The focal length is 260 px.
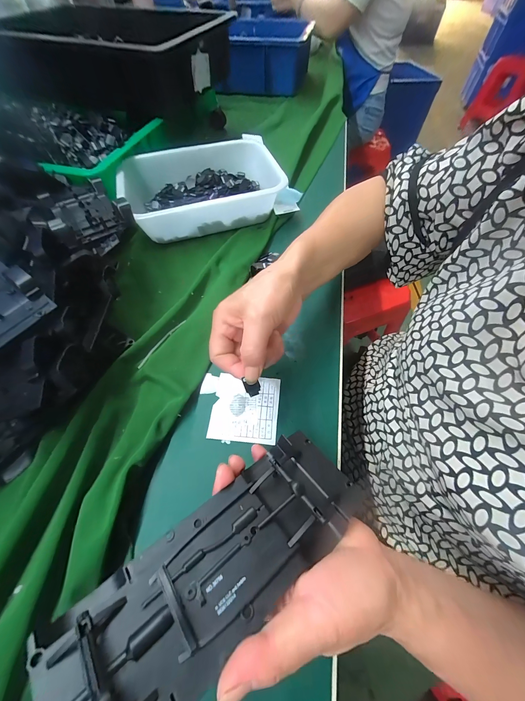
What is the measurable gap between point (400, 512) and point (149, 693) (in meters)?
0.28

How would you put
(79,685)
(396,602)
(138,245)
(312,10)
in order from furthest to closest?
(312,10), (138,245), (396,602), (79,685)

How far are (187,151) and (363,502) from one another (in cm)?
61.1

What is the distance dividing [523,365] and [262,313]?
0.18 meters

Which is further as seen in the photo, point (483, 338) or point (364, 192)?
point (364, 192)

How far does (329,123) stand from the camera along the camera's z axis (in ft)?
2.02

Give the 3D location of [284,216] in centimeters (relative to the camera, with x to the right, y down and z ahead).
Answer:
(3.6, -22.3, 42.7)

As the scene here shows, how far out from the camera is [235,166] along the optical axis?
1.528ft

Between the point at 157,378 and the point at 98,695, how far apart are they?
8.07 inches

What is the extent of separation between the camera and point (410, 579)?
174 mm

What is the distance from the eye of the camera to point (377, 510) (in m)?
0.34

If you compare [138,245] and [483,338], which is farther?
[138,245]

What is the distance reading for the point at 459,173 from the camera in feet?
0.75

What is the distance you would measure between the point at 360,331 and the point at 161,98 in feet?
2.37

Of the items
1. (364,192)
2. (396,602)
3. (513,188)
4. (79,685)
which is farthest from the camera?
(364,192)

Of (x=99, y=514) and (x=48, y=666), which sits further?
(x=99, y=514)

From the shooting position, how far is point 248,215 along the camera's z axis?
0.40m

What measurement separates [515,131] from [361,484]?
0.38 metres

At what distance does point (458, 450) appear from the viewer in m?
0.21

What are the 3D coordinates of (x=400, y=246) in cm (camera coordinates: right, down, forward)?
(15.9, -12.2, 30.1)

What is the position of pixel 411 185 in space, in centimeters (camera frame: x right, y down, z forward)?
(15.5, -17.3, 26.9)

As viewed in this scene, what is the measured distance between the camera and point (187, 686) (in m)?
0.12

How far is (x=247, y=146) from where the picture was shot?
1.480ft
